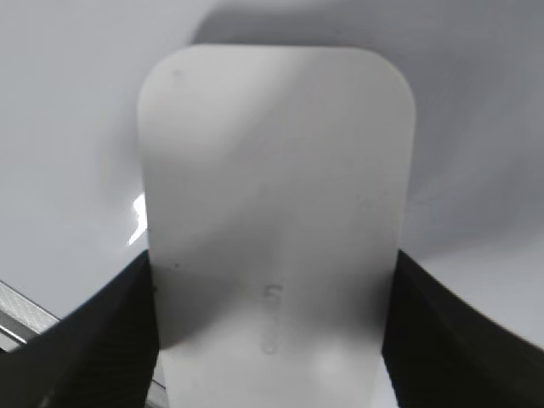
Question: What's the camera's distance to the spot at pixel x=25, y=166? Round it. Answer in a sentence.
Answer: Along the camera's viewing axis, the spot at pixel x=25, y=166 is 16 centimeters out.

Question: If I'm looking through this camera, how far away is the spot at pixel x=382, y=260? Round it. Answer in a sentence.
Answer: Along the camera's viewing axis, the spot at pixel x=382, y=260 is 10 centimeters out.

Question: Please tell me the depth of the spot at pixel x=36, y=355 as seen from the camera. Round it. Answer in a sentence.
Answer: The camera's distance to the spot at pixel x=36, y=355 comes out to 7 centimeters.

Question: More than 8 centimeters between the camera and the spot at pixel x=137, y=70? True or false?
Answer: True.

Question: What distance separates the spot at pixel x=223, y=166 from the camera? Round it. Answer in a sentence.
Answer: The depth of the spot at pixel x=223, y=166 is 10 centimeters.

Question: Let me know the depth of the spot at pixel x=520, y=172. Round it. Answer in a sentence.
Answer: The camera is separated from the spot at pixel x=520, y=172 by 14 centimeters.

Question: Could you estimate how far the spot at pixel x=397, y=31 is from the camera? Round it. Answer in a sentence.
Answer: The range from the camera to the spot at pixel x=397, y=31 is 13 centimeters.

